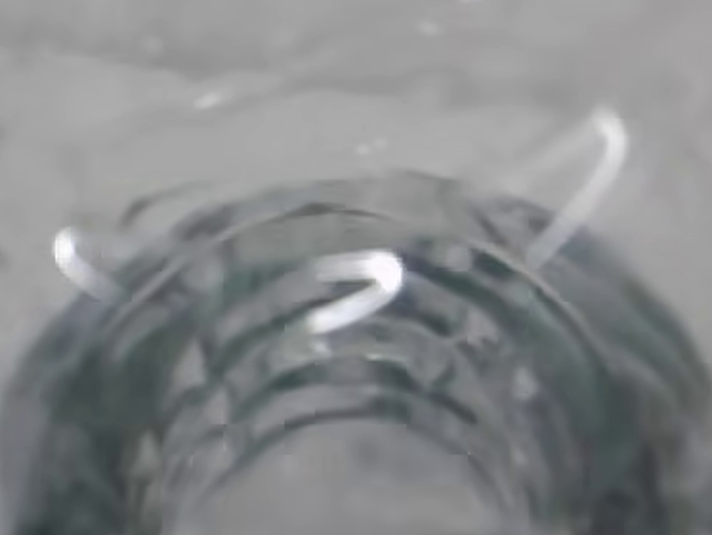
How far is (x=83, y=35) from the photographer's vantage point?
398mm

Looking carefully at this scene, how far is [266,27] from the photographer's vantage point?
386 millimetres

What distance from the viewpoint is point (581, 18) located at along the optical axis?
1.204ft

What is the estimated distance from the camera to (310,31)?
0.383 metres

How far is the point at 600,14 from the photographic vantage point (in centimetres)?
36.6
